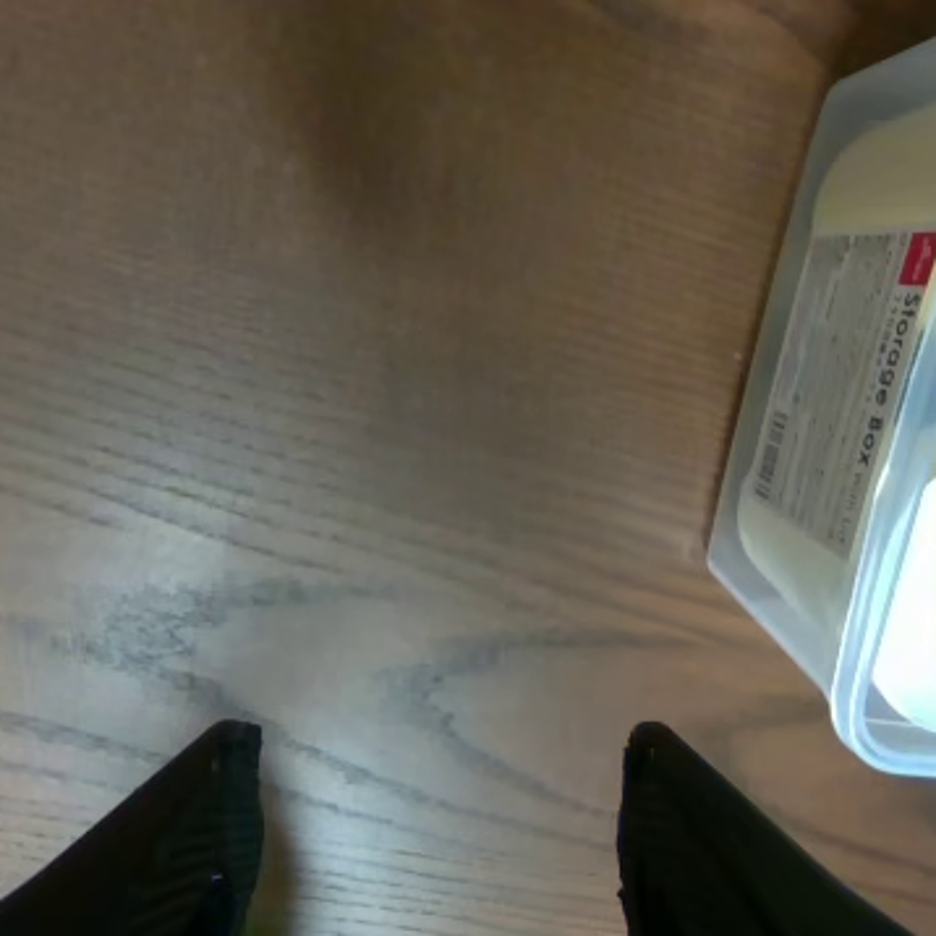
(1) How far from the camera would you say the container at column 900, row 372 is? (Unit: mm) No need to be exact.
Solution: 186
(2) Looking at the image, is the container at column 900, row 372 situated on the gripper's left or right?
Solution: right
